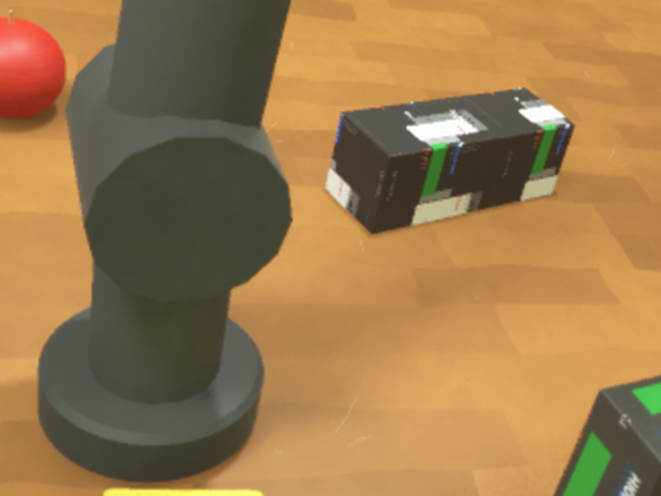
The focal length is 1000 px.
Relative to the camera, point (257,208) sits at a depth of 44.8 cm.
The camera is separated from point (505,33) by 111.7 cm.
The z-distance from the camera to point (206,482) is 53.3 cm.
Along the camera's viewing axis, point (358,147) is 73.4 cm out.
